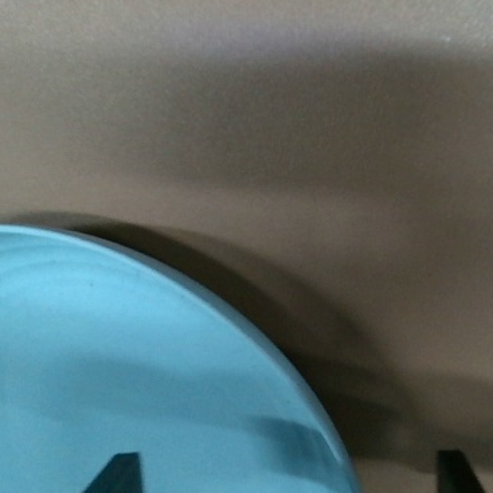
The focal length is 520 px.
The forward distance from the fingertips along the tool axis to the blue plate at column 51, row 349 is 0.024 metres.
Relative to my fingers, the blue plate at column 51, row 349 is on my left.
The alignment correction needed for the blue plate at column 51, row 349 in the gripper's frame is 0.086 metres to the left and 0.029 metres up.
